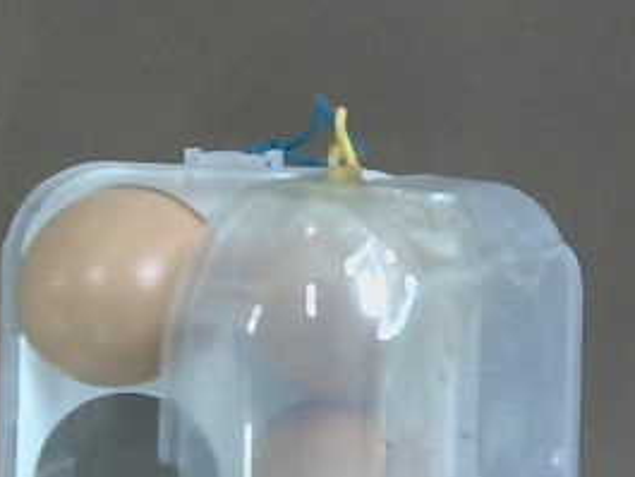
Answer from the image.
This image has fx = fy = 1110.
Relative to the camera, the spot at (327, 5) is deeper than the spot at (422, 219) by 0.055 m.
The Euclidean distance from the spot at (444, 116) to the spot at (243, 142) measures 0.052 m.
The z-distance from the camera to the spot at (58, 147) is 0.291 m.
Measured from the camera, the spot at (243, 142) is 0.285 m away.
The photo places the spot at (600, 130) at a depth of 0.274 m.
The spot at (444, 116) appears at a camera distance of 0.278 m.
The spot at (573, 367) sits 0.279 m from the camera.
